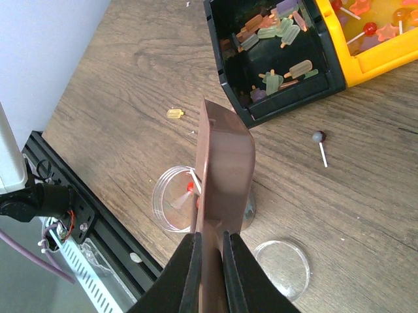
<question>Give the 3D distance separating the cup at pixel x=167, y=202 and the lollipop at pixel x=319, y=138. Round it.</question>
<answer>7 inches</answer>
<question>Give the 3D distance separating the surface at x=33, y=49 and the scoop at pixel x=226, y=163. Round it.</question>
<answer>28 inches</answer>
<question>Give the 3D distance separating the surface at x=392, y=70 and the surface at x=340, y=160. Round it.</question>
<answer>4 inches</answer>
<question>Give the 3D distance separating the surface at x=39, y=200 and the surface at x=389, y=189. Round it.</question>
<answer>20 inches</answer>
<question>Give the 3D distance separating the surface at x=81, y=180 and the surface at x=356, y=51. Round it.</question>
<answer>20 inches</answer>
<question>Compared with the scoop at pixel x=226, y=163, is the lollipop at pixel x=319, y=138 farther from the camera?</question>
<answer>yes</answer>
